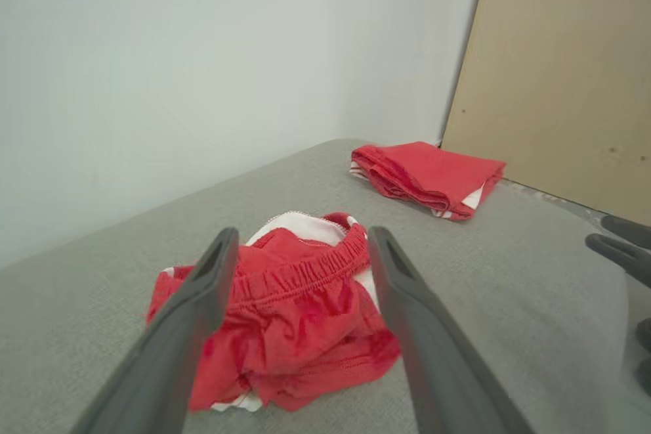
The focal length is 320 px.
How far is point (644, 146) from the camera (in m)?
0.907
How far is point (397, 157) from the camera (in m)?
0.477
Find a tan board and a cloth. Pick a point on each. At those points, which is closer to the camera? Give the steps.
Tan board: at (587, 88), depth ≈ 95.0 cm
Cloth: at (298, 260), depth ≈ 20.0 cm
Compare the depths: 20.0 < 95.0
Closer to the camera: cloth
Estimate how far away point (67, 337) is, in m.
0.245
